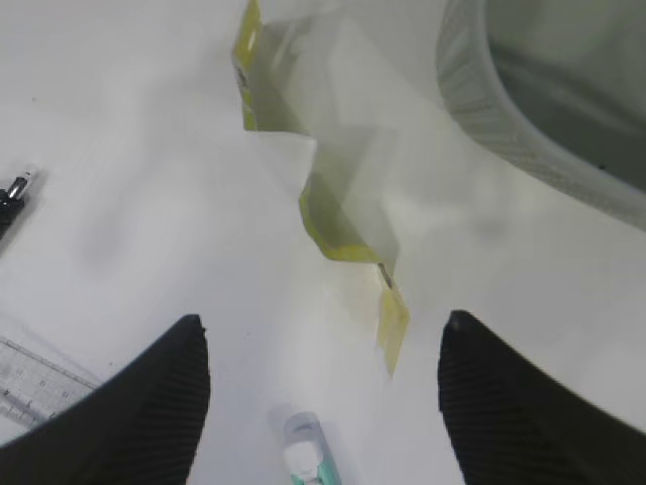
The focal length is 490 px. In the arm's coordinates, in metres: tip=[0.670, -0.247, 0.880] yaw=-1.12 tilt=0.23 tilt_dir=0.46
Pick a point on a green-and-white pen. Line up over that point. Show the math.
Green-and-white pen: pixel (303, 449)
Going straight down, the gripper lands at: (317, 245)
Gap right in the picture ≈ -0.006 m
Gap up in the picture ≈ -0.079 m
Picture right, in the arm's axes = (cos(yaw), sin(yaw)) = (cos(-1.12), sin(-1.12)) = (0.436, -0.900)
Picture up, in the arm's axes = (-sin(yaw), cos(yaw)) = (0.900, 0.436)
Move = gap right × picture right + gap up × picture up = -0.006 × (0.436, -0.900) + (-0.079) × (0.900, 0.436) = (-0.074, -0.029) m
Target = tip + move = (0.670, -0.247) + (-0.074, -0.029) = (0.596, -0.276) m
Distance to move = √((-0.074)² + (-0.029)²) = 0.079 m
Already lined up (within 0.02 m)? 0.079 ≥ 0.02, so no
